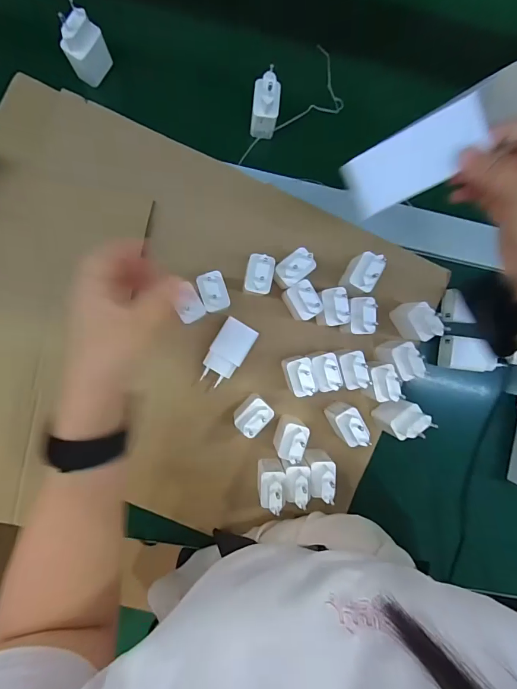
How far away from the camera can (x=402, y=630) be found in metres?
0.181

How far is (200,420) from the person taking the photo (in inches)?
17.23

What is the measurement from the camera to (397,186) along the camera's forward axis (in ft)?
0.895

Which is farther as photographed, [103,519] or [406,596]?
[103,519]

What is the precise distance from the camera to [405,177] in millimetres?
269

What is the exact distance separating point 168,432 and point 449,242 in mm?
384

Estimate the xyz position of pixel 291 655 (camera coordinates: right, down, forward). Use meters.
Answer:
(0.016, 0.149, 0.176)

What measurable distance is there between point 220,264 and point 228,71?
0.504m

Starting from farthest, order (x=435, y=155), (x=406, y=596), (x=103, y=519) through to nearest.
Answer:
1. (x=103, y=519)
2. (x=435, y=155)
3. (x=406, y=596)

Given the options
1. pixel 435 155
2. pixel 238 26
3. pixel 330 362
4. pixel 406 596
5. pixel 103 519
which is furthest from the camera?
pixel 238 26

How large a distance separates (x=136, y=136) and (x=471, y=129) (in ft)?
1.081

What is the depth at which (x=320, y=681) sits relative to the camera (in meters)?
0.166

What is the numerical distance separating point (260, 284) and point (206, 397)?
0.156 m

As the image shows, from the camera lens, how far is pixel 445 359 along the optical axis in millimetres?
445

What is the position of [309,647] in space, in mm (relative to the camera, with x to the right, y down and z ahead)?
(25, 149, 180)

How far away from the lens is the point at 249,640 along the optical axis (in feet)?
0.592

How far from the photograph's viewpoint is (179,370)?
42.7 cm

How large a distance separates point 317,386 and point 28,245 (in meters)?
0.373

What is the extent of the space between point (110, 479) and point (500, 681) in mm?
267

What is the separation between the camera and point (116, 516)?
0.995ft

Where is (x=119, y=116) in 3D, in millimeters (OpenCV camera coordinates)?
(-150, -245, 393)

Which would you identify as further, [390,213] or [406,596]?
[390,213]

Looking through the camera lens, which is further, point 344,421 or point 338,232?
point 338,232
